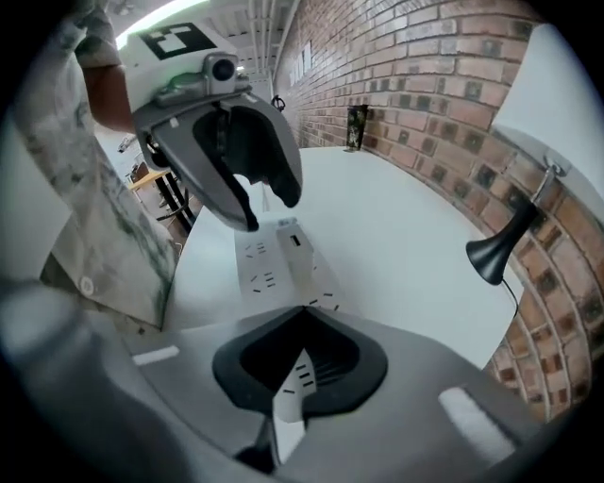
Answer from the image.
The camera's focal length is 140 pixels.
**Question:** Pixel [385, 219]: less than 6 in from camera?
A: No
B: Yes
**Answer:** A

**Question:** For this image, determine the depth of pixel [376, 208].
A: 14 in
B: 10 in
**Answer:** B

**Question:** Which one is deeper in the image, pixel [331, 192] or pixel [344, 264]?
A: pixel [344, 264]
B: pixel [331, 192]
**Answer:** B

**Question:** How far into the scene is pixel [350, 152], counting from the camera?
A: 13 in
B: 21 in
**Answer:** B

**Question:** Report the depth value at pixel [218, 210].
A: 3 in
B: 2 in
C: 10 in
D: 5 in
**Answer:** A

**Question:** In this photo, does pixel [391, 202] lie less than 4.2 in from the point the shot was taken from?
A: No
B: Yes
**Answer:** A

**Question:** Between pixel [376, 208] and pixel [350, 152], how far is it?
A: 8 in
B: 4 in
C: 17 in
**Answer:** C

